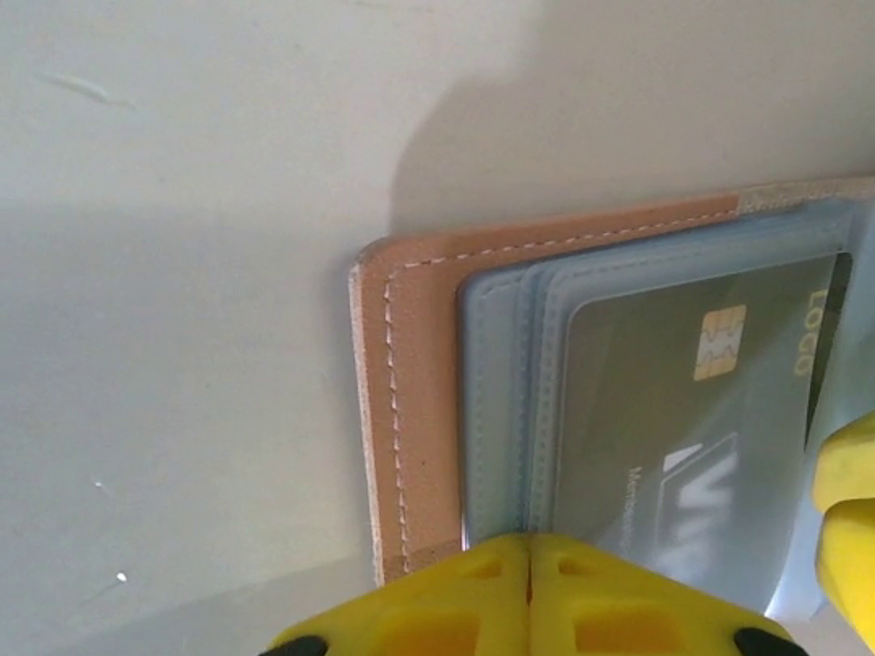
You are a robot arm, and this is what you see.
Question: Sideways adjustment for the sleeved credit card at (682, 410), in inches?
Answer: 0.9in right

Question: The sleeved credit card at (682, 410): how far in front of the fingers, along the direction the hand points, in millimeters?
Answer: 15mm

